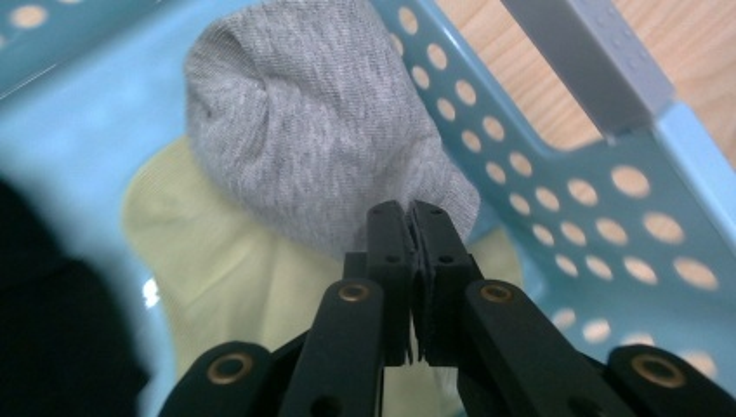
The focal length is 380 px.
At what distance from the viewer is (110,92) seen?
13.6 centimetres

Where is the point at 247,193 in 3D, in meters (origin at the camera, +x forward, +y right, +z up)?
(0.100, -0.032, 0.004)

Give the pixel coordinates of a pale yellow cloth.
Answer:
[216,261]

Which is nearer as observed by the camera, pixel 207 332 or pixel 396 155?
pixel 396 155

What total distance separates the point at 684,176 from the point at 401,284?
0.228 feet

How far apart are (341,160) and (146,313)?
0.305 feet

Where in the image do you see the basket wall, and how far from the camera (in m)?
(556, 200), 0.124 m

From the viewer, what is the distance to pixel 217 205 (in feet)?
0.45

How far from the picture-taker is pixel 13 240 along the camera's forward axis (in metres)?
0.12

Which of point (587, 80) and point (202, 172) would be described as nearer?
point (587, 80)

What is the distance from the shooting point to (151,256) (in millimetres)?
129

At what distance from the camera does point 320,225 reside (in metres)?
0.10

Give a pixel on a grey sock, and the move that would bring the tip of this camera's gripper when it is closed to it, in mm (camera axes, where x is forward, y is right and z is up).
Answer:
[313, 131], offset (-13, -24, 28)

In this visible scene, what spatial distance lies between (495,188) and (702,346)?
76mm

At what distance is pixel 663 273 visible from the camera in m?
0.11

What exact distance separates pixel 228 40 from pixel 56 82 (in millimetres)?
82

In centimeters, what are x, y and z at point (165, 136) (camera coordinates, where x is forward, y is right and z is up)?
(13.8, -7.5, 2.7)

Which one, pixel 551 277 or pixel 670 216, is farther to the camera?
pixel 551 277

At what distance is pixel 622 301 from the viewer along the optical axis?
12.5 centimetres

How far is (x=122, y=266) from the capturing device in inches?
5.23
